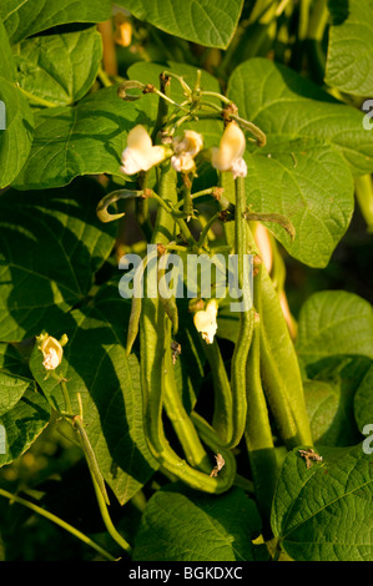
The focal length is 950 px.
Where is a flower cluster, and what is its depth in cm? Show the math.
Position in the image: (185, 151)
Endpoints: (122, 152), (243, 151)
Span in the image = sqrt((243 - 122)^2 + (152 - 151)^2) = 121 px
Actual span: about 5.8 cm
Distance from the camera = focal length * actual span / span in the image = 950 * 5.8 / 121 = 45.5 cm
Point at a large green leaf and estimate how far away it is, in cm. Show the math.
Position in the image: (102, 390)
Endpoints: (82, 308), (130, 498)
Span in the image = sqrt((130 - 82)^2 + (498 - 308)^2) = 196 px
Actual span: about 11.7 cm
Distance from the camera = focal length * actual span / span in the image = 950 * 11.7 / 196 = 56.7 cm
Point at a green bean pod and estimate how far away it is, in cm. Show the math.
Position in the image: (243, 322)
Endpoints: (233, 446), (241, 177)
Span in the image = sqrt((241 - 233)^2 + (446 - 177)^2) = 269 px
Actual span: about 14.6 cm
Distance from the camera = focal length * actual span / span in the image = 950 * 14.6 / 269 = 51.6 cm
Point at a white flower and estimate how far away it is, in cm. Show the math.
Position in the image: (231, 151)
Endpoints: (232, 122), (233, 177)
Span in the image = sqrt((233 - 232)^2 + (177 - 122)^2) = 55 px
Actual span: about 2.6 cm
Distance from the camera = focal length * actual span / span in the image = 950 * 2.6 / 55 = 44.9 cm
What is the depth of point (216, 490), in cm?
57.5
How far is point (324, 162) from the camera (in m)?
0.607
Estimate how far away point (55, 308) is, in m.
0.609
